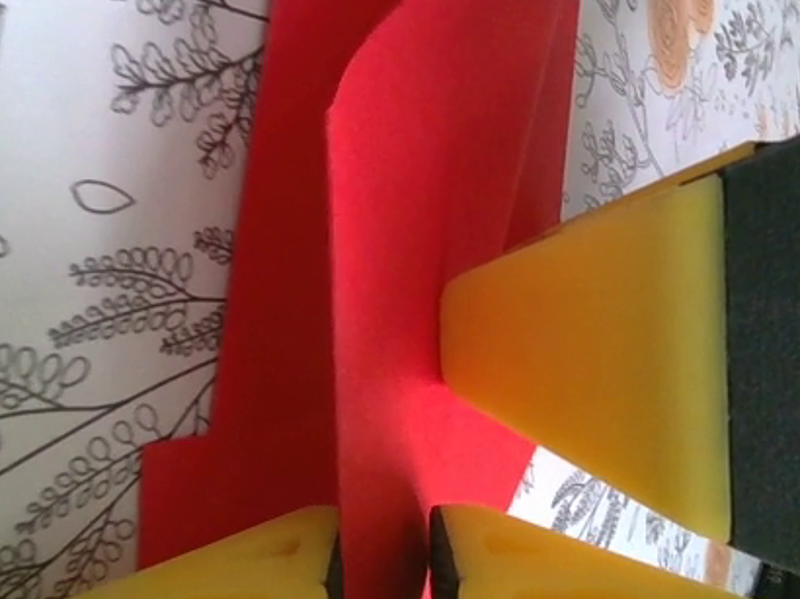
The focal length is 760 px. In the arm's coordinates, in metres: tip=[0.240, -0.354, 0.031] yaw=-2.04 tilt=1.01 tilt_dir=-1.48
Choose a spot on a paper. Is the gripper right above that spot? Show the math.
Paper: at (395, 141)
Going straight down, the gripper lands at: (384, 534)
Gap right in the picture ≈ 0.004 m
Gap up in the picture ≈ 0.049 m
Picture right, in the arm's axes = (cos(yaw), sin(yaw)) = (cos(-2.04), sin(-2.04)) = (-0.452, -0.892)
Picture up, in the arm's axes = (-sin(yaw), cos(yaw)) = (0.892, -0.452)
Move = gap right · picture right + gap up · picture up = 0.004 · (-0.452, -0.892) + 0.049 · (0.892, -0.452) = (0.042, -0.026) m
Goal = tip + move = (0.240, -0.354) + (0.042, -0.026) = (0.282, -0.380) m
Length of the move = √(0.042² + (-0.026)²) = 0.049 m
Lined up (within 0.02 m)? 0.049 ≥ 0.02, so no
